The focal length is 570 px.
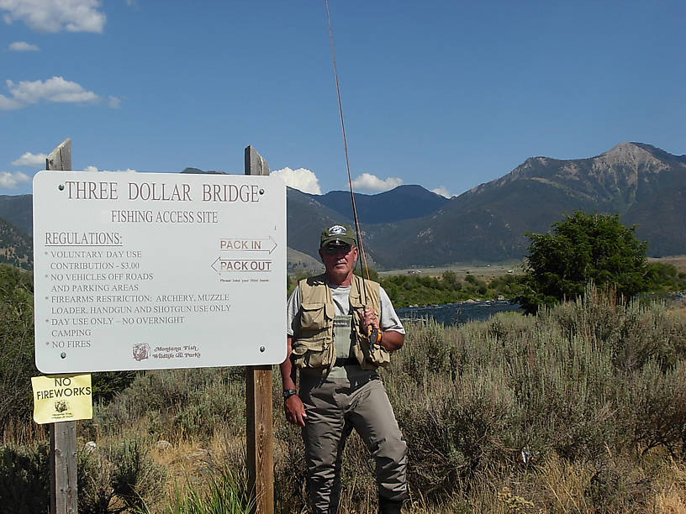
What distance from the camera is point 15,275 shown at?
38.7 ft

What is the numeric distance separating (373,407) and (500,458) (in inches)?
58.9

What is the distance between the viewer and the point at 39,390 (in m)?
2.84

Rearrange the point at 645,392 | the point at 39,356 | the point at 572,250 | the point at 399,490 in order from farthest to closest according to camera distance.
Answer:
1. the point at 572,250
2. the point at 645,392
3. the point at 399,490
4. the point at 39,356

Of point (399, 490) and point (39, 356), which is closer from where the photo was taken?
point (39, 356)

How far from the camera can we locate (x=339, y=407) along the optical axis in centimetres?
346

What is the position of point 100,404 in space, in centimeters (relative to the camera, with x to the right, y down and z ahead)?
(-292, 177, 689)

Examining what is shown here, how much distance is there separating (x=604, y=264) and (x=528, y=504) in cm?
1265

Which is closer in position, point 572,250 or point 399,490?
point 399,490

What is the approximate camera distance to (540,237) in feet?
50.8

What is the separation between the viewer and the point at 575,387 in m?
4.95

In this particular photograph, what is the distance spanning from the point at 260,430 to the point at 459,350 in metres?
4.26

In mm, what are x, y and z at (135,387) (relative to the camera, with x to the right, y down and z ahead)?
(-2644, 1668, 7305)

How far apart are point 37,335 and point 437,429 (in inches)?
111

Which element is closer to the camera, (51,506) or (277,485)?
(51,506)

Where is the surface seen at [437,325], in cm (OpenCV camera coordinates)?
(121, 87, 730)

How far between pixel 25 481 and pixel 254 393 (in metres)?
1.93

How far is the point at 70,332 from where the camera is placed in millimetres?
2855

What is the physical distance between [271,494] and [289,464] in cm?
107

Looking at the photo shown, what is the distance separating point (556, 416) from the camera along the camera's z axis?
4.65 meters

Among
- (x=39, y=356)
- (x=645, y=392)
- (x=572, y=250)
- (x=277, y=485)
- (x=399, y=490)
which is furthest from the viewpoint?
(x=572, y=250)

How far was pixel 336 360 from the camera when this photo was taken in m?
3.49

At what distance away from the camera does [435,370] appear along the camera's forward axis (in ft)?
21.5
